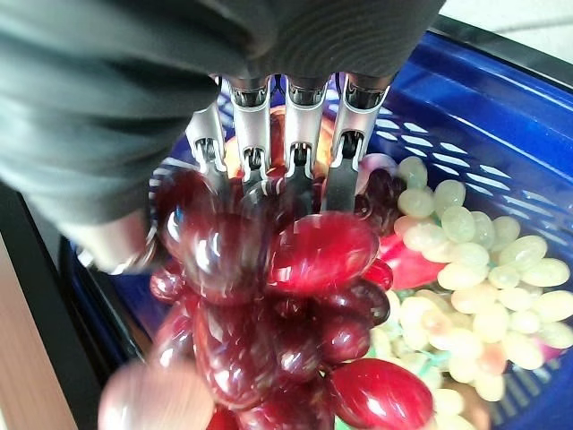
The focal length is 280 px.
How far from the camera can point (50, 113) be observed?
4.8 cm

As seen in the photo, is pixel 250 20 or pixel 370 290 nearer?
pixel 250 20

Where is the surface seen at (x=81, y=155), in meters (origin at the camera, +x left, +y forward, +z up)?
(0.036, 0.054, 0.014)

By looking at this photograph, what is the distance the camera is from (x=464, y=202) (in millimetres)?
237

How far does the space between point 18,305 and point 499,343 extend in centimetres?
36.4

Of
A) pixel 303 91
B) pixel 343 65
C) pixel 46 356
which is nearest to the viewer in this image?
pixel 343 65

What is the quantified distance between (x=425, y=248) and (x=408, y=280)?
36mm

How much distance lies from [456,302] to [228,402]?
0.233m

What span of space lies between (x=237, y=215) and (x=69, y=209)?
40 mm

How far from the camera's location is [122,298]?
258 millimetres

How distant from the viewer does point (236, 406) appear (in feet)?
0.265

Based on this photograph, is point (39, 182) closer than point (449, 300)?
Yes

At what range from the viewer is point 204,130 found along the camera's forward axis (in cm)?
13.6

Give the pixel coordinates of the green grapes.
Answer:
[466, 269]

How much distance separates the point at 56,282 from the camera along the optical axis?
0.225 meters

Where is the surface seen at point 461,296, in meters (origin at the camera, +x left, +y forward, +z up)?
(-0.159, 0.238, -0.058)

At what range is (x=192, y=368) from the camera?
9.8 centimetres

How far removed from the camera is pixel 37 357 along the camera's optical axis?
18.2cm
